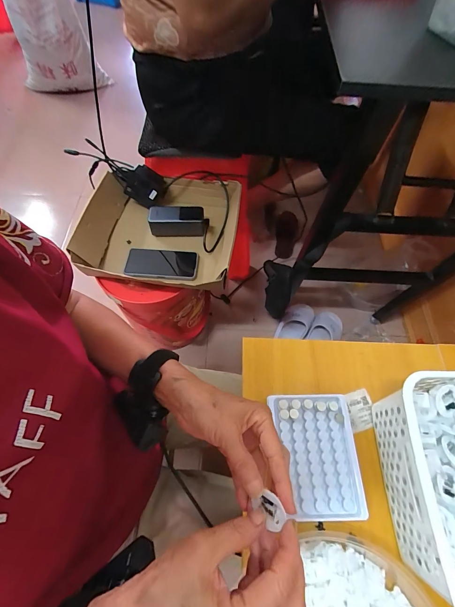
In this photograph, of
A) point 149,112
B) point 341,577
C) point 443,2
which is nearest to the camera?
point 341,577

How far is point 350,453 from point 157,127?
691mm

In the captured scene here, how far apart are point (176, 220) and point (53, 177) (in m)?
1.63

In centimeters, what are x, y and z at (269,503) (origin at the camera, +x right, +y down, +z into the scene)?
(3.5, 16.7, 23.7)

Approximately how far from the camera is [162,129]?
2.015 ft

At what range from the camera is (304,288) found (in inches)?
41.92

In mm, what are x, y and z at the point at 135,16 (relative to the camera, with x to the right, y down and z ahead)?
(-138, -429, 423)

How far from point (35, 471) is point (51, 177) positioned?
2.08 meters

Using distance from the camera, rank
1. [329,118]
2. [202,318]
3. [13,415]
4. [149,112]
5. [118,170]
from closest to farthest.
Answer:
[13,415] → [329,118] → [149,112] → [118,170] → [202,318]

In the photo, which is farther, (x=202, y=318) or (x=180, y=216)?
(x=202, y=318)

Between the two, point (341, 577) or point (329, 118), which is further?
point (329, 118)

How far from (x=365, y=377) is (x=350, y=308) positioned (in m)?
0.67

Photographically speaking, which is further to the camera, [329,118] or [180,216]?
[180,216]

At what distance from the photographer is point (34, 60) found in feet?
3.75

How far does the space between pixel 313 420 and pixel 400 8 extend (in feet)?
2.33

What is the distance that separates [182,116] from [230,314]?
0.61 metres

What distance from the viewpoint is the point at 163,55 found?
461 mm

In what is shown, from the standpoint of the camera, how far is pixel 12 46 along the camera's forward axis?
139.0cm

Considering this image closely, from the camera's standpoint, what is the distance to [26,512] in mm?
201

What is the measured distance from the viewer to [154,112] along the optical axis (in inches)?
22.29

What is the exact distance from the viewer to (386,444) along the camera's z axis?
0.34 meters

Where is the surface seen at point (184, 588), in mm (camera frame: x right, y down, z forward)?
(-28, 186, 185)

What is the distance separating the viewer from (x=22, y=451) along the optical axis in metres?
0.19
